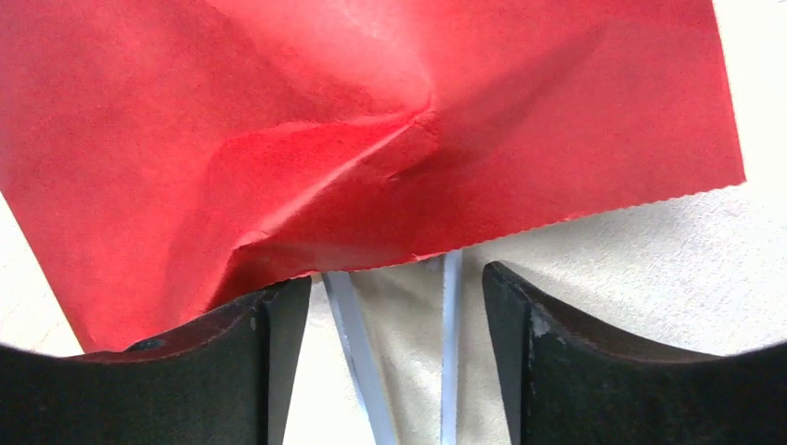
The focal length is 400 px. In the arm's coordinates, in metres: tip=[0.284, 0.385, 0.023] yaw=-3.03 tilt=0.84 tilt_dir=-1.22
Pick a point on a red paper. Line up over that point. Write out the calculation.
Red paper: at (340, 162)
Going straight down, the gripper lands at: (403, 265)
Offset right in the image ≈ -0.001 m
Offset up in the image ≈ 0.036 m
Image right, in the arm's axes = (cos(yaw), sin(yaw)) = (cos(-3.03), sin(-3.03)) = (-0.994, -0.111)
Image up, in the arm's axes = (-sin(yaw), cos(yaw)) = (0.111, -0.994)
Move = offset right × image right + offset up × image up = -0.001 × (-0.994, -0.111) + 0.036 × (0.111, -0.994) = (0.005, -0.036) m
New position = tip + move = (0.284, 0.385) + (0.005, -0.036) = (0.289, 0.349) m
Distance to move = √(0.005² + (-0.036)²) = 0.036 m
Lined up before moving (within 0.02 m)? 0.036 ≥ 0.02, so no
